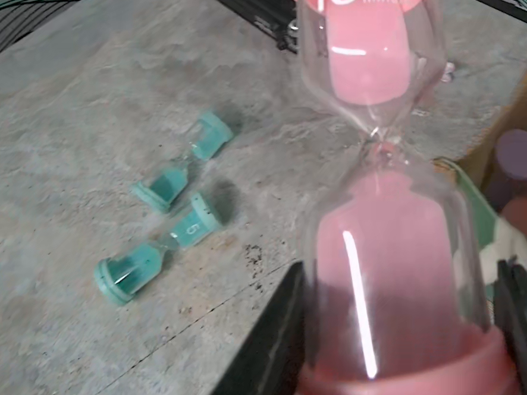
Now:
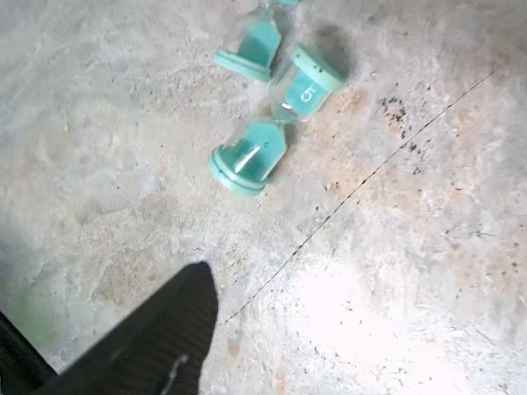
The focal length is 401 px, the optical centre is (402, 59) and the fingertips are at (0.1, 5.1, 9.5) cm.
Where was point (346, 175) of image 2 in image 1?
[200, 302]
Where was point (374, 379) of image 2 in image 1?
out of view
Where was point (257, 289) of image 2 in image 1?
out of view
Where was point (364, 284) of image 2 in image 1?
out of view
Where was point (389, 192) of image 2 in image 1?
[229, 321]
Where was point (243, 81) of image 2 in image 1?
[144, 210]
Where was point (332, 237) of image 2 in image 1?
[170, 355]
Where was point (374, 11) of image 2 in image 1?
[262, 178]
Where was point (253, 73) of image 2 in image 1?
[157, 205]
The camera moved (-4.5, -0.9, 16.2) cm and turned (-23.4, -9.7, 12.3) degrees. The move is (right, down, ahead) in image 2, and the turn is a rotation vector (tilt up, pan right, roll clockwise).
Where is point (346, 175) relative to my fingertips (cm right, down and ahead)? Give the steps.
In image 1: (200, 302)
Lens distortion: small, but non-square pixels can throw off triangulation
Depth ≈ 28.9 cm
Right of the camera ≈ -4.0 cm
Down from the camera ≈ 7.8 cm
From the fingertips = (right, down, depth) - fingertips = (-4.0, 7.8, 28.9) - (0.1, 5.1, 9.5) = (-4.1, 2.7, 19.4) cm
If I closed now, would that point be between the fingertips? no
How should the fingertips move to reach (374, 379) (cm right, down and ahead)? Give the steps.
In image 1: out of view, so can't triangulate
Depth ≈ 25.5 cm
Right of the camera ≈ -1.8 cm
Down from the camera ≈ 19.1 cm
From the fingertips = (right, down, depth) - fingertips = (-1.8, 19.1, 25.5) - (0.1, 5.1, 9.5) = (-1.9, 14.0, 16.0) cm
If I closed now, would that point be between the fingertips? no
